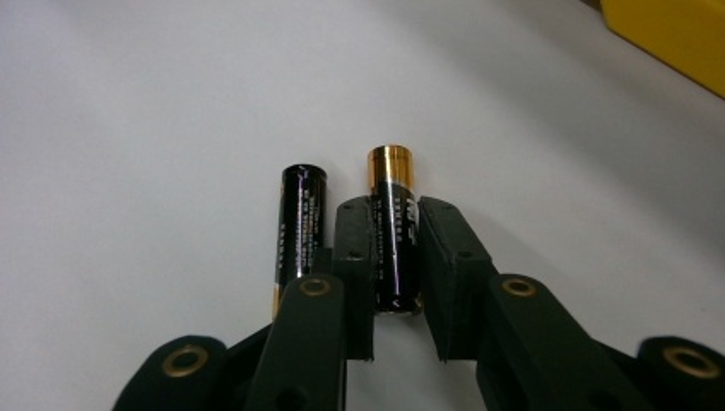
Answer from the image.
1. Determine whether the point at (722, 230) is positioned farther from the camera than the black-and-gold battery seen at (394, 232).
Yes.
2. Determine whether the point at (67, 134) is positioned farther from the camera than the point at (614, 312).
Yes.
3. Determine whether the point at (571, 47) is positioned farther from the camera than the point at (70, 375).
Yes.
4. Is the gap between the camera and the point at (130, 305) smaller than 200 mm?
Yes.
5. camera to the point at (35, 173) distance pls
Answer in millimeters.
Approximately 129 mm.
